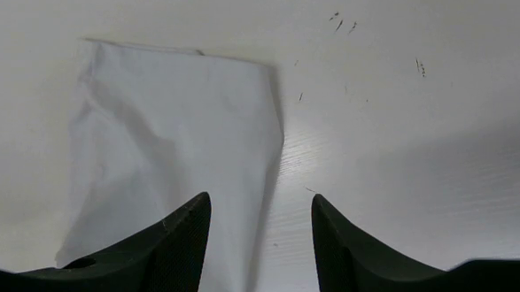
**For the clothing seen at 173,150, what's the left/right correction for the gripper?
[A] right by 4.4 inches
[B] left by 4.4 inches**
[B] left by 4.4 inches

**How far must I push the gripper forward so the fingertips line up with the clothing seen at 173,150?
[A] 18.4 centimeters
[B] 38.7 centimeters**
[A] 18.4 centimeters

